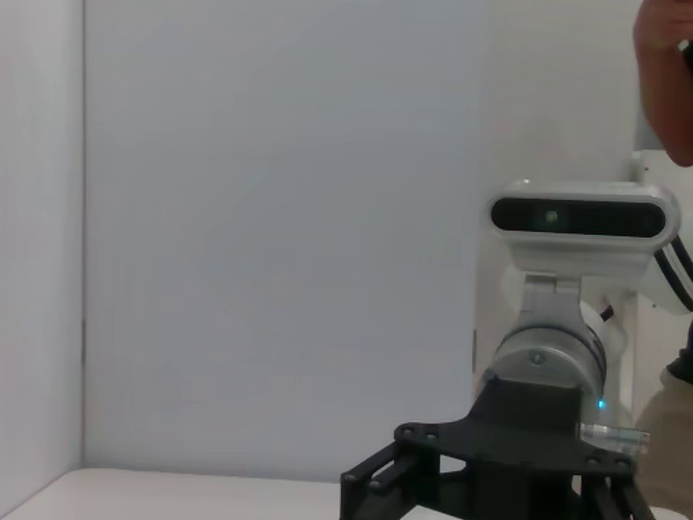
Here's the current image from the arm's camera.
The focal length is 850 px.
Which is the far one, point (317, 446) or point (538, 140)?
[A] point (538, 140)
[B] point (317, 446)
[A]
Does point (569, 44) fall at a range of less than 4 meters from the camera?
[A] Yes
[B] No
[A]
Find the depth of point (440, 280).
[A] 0.793 meters
[B] 3.342 meters
[C] 1.628 meters
[A]
the depth at point (80, 351)?
[A] 0.854 meters
[B] 1.725 meters
[C] 3.485 meters
[A]
Give me the range from the camera to point (298, 488).
[A] 1.673 meters
[B] 0.818 meters
[B]
How far from the camera would you say point (171, 365) is?
[A] 0.849 meters
[B] 0.185 meters
[C] 0.511 meters
[D] 0.307 meters
[A]
